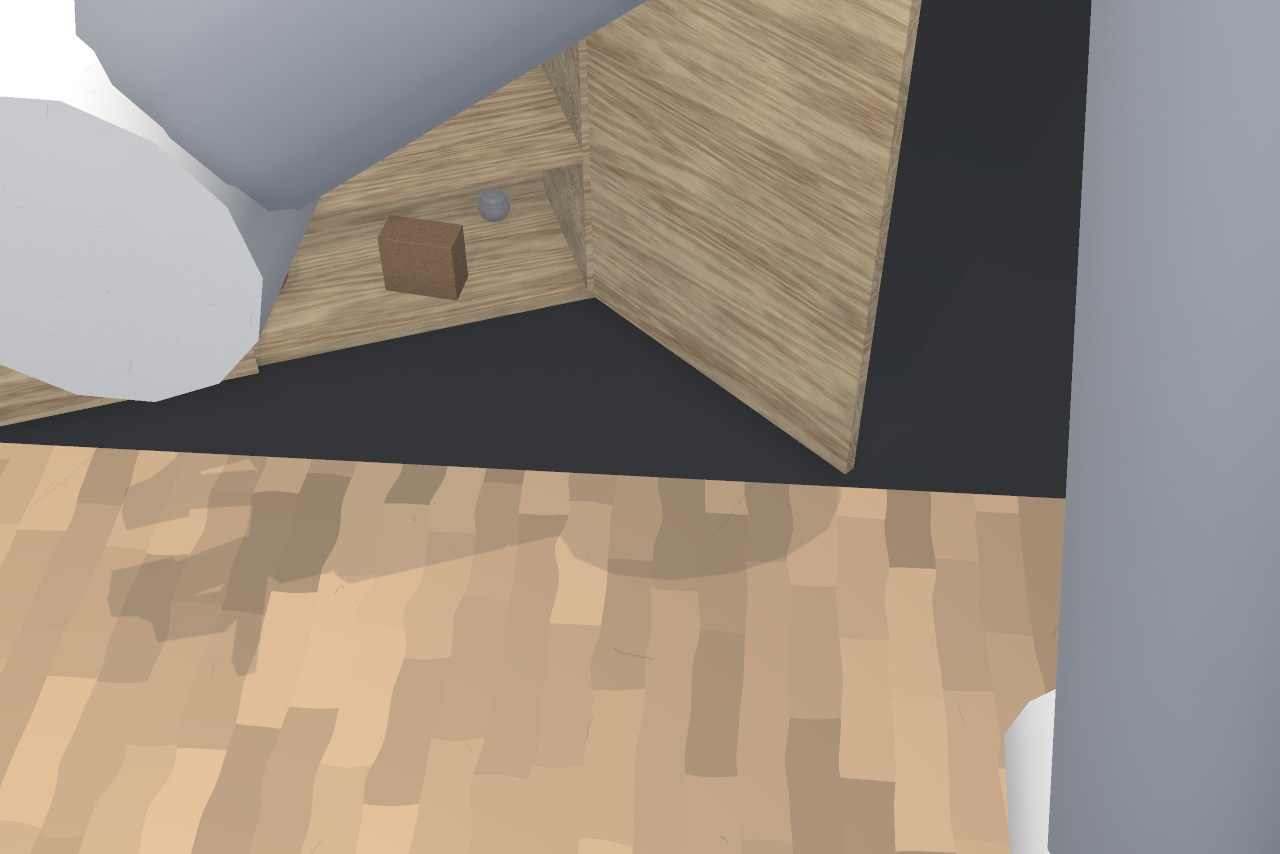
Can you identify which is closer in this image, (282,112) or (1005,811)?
(282,112)

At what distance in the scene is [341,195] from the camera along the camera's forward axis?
167.3 cm

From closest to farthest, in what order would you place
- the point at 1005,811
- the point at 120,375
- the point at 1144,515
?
1. the point at 1144,515
2. the point at 120,375
3. the point at 1005,811

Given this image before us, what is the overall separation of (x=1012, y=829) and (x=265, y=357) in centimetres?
145.7

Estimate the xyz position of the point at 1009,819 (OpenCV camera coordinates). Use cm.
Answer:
(11.4, 12.1, 47.0)

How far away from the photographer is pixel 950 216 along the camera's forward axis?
1996 mm

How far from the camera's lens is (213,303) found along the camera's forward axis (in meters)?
0.348

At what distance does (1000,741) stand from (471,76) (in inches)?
18.13

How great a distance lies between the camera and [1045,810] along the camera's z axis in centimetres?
44.9

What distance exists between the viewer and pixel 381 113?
0.999 feet

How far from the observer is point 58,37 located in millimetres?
328

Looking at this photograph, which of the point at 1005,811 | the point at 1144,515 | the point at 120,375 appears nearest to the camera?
the point at 1144,515

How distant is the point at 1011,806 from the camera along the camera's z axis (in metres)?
0.471

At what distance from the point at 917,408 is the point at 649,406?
0.307 m

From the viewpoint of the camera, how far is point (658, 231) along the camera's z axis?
1.707 metres

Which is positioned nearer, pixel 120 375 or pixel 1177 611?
pixel 1177 611

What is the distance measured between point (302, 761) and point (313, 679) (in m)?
0.042

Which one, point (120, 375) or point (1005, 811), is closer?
point (120, 375)

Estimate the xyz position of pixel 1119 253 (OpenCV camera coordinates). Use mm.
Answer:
(84, -30, 267)

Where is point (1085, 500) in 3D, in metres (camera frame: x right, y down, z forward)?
(0.094, 0.015, 0.321)

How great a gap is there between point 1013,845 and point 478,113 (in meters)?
1.438

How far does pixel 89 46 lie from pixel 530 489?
0.456 meters

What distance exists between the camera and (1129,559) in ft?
1.035
